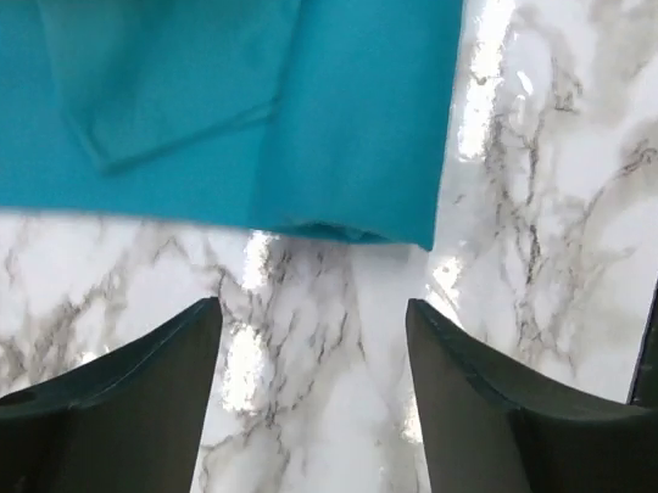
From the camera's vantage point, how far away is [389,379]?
0.249 meters

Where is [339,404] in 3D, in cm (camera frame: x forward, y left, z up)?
(25.0, -0.5, -8.3)

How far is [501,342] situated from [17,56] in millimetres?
286

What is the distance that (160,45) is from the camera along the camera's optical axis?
0.773 feet

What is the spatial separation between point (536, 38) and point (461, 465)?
0.743ft

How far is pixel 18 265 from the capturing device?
0.249 m

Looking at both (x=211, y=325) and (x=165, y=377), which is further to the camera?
(x=211, y=325)

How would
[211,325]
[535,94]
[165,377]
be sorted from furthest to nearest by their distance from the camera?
[535,94], [211,325], [165,377]

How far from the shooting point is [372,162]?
0.212m

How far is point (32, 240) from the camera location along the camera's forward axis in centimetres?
24.9

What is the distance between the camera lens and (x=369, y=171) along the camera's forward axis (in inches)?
8.35

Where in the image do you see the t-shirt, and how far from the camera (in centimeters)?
(343,99), 21.5 centimeters

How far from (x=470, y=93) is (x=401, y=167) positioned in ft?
0.214

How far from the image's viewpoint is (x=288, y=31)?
23.6 cm

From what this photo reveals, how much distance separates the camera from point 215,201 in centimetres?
24.5

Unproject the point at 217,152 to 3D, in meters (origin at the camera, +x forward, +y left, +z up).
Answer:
(0.242, 0.056, 0.047)

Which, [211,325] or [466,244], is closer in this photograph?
[211,325]

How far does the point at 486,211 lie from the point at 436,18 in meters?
0.096
